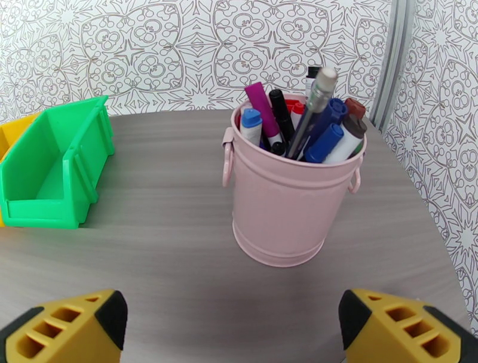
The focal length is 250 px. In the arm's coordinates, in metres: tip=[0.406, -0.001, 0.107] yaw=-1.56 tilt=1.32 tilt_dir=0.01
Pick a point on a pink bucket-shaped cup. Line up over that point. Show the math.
Pink bucket-shaped cup: pixel (287, 203)
Going straight down, the gripper lands at: (242, 350)
Offset right in the image ≈ 0.029 m
Offset up in the image ≈ 0.075 m
Image right, in the arm's axes = (cos(yaw), sin(yaw)) = (cos(-1.56), sin(-1.56)) = (0.011, -1.000)
Image up, in the arm's axes = (-sin(yaw), cos(yaw)) = (1.000, 0.011)
Move = offset right · image right + offset up · image up = 0.029 · (0.011, -1.000) + 0.075 · (1.000, 0.011) = (0.075, -0.028) m
Goal = tip + move = (0.406, -0.001) + (0.075, -0.028) = (0.481, -0.029) m
Distance to move = √(0.075² + (-0.028)²) = 0.080 m
Lined up already (within 0.02 m)? 0.080 ≥ 0.02, so no
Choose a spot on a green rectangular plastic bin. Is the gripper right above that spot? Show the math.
Green rectangular plastic bin: pixel (54, 167)
Going straight down, the gripper lands at: (242, 350)
Offset right in the image ≈ -0.275 m
Offset up in the image ≈ 0.205 m
Image right, in the arm's axes = (cos(yaw), sin(yaw)) = (cos(-1.56), sin(-1.56)) = (0.011, -1.000)
Image up, in the arm's axes = (-sin(yaw), cos(yaw)) = (1.000, 0.011)
Move = offset right · image right + offset up · image up = -0.275 · (0.011, -1.000) + 0.205 · (1.000, 0.011) = (0.202, 0.277) m
Goal = tip + move = (0.406, -0.001) + (0.202, 0.277) = (0.608, 0.276) m
Distance to move = √(0.202² + 0.277²) = 0.343 m
Lined up (within 0.02 m)? 0.343 ≥ 0.02, so no
